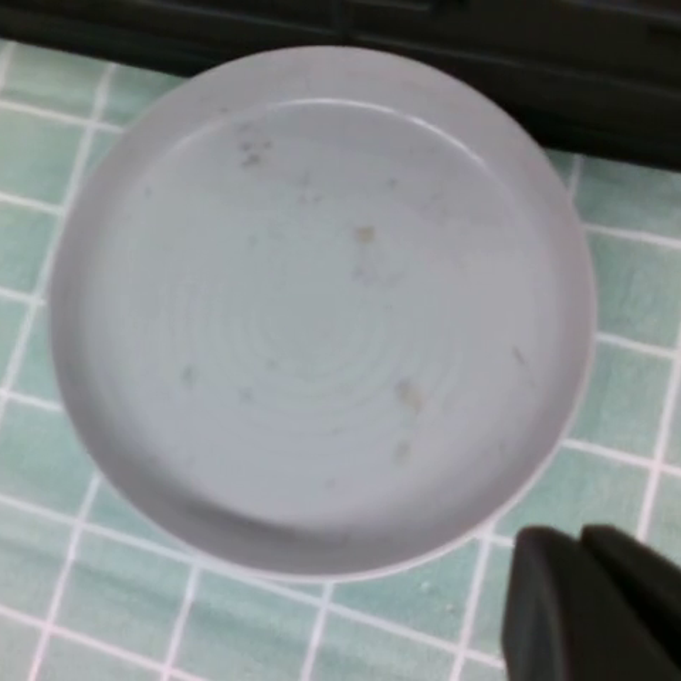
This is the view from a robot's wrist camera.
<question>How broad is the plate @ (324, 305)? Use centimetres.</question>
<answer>19.6 cm</answer>
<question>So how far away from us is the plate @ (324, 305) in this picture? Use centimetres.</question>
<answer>33.2 cm</answer>
